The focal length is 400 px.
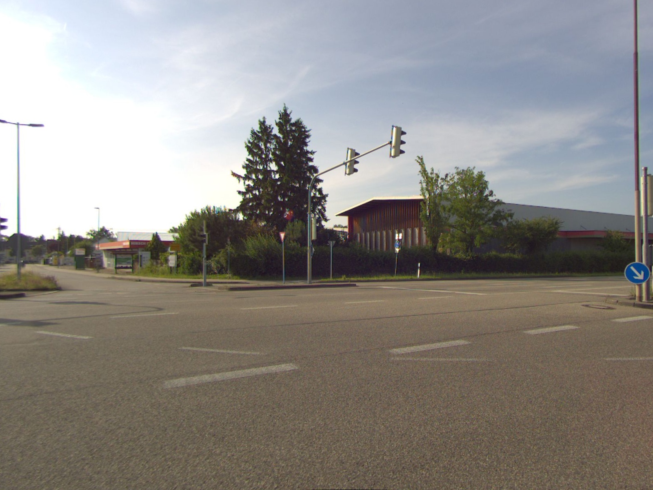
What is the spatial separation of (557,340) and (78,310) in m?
10.5

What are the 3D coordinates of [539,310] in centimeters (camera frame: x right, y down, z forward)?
(500, 147, 914)

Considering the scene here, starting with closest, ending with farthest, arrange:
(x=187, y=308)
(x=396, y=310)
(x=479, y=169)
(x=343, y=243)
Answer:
(x=396, y=310) < (x=187, y=308) < (x=343, y=243) < (x=479, y=169)

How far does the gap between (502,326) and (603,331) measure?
176cm

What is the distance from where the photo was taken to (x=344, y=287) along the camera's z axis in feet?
57.1

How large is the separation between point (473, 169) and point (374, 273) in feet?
63.9

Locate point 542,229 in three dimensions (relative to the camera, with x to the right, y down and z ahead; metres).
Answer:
(23.57, -1.68, 42.57)

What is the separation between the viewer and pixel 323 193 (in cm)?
4207

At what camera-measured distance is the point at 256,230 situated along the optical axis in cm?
3440

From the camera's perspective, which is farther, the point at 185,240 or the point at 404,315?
the point at 185,240

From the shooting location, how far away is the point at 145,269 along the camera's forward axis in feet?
133

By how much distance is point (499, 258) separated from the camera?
4178 centimetres

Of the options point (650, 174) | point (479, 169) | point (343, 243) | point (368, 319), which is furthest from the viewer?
point (479, 169)

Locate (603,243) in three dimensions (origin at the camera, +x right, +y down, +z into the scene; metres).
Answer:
(40.32, -0.13, 56.04)

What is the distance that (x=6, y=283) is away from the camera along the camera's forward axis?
2008 centimetres

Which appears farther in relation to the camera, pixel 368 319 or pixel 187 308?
pixel 187 308

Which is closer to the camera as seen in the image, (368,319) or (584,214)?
(368,319)

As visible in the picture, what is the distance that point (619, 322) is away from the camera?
7766 mm

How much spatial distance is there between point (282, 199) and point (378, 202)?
2732 centimetres

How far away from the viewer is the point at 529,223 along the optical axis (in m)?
43.7

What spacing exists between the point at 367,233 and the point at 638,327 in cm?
6032

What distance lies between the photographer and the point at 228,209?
132ft

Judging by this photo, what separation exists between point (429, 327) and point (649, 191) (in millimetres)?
9053
